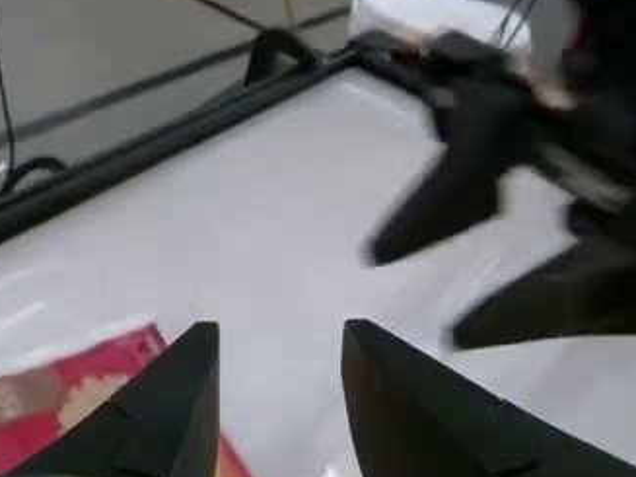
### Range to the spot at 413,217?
242 millimeters.

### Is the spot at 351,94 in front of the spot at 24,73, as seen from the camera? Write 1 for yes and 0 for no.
1

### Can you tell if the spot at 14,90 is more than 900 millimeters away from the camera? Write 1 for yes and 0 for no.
1

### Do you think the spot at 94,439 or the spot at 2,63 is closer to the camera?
The spot at 94,439.

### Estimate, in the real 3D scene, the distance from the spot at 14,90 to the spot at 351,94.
1704 millimeters.

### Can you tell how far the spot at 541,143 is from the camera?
260 millimeters.

